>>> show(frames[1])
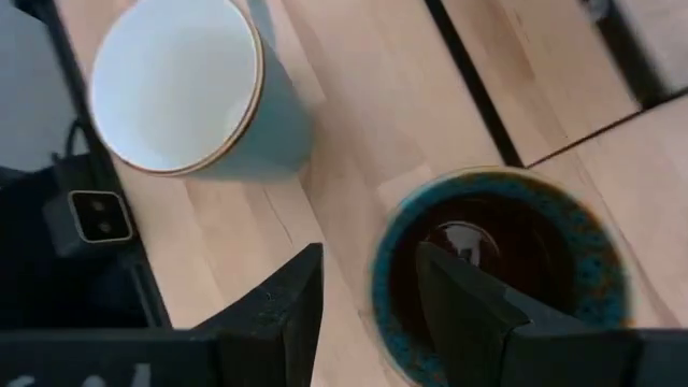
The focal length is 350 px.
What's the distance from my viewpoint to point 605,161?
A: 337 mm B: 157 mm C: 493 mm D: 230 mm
D

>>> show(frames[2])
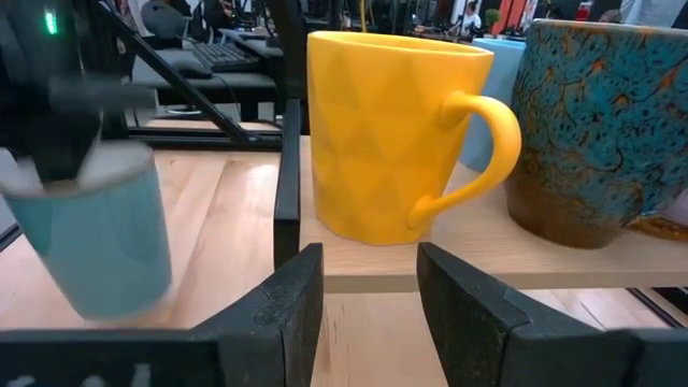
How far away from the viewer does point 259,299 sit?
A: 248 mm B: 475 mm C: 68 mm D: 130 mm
C

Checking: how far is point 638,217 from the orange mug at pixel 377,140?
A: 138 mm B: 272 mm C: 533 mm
A

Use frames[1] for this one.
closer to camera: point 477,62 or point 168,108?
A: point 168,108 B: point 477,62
A

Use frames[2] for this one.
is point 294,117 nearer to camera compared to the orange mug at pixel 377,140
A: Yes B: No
B

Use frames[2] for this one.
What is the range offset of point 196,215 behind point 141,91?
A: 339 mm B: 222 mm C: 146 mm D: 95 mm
B

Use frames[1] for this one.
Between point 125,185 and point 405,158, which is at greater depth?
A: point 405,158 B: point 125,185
B

